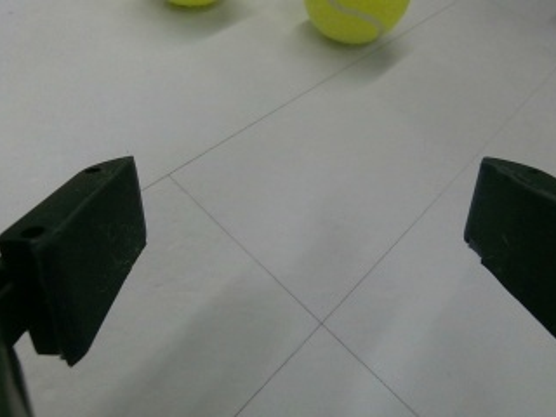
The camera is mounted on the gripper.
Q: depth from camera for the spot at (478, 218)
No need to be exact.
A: I'd estimate 9 cm.
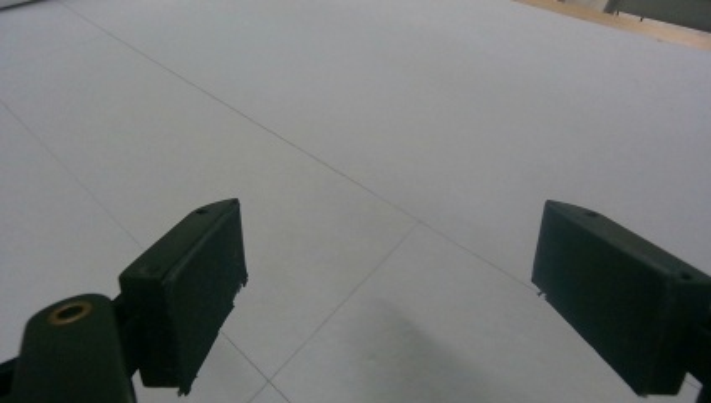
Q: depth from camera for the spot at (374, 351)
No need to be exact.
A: I'd estimate 13 cm.
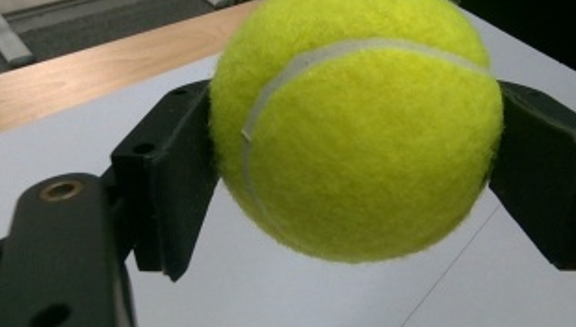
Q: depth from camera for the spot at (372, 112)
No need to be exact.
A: I'd estimate 8 cm.
